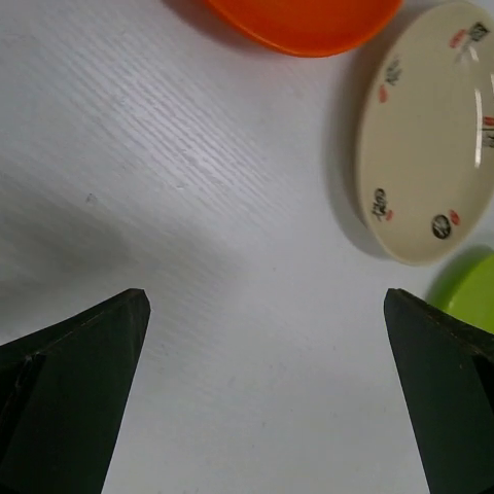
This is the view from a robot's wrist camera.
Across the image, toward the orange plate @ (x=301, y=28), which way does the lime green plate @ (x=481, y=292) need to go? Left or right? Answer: left
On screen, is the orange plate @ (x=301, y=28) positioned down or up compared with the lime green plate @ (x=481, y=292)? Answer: up
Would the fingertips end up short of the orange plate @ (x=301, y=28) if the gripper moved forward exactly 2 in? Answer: yes
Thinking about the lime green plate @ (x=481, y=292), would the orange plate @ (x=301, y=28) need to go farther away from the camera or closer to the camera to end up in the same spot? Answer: farther
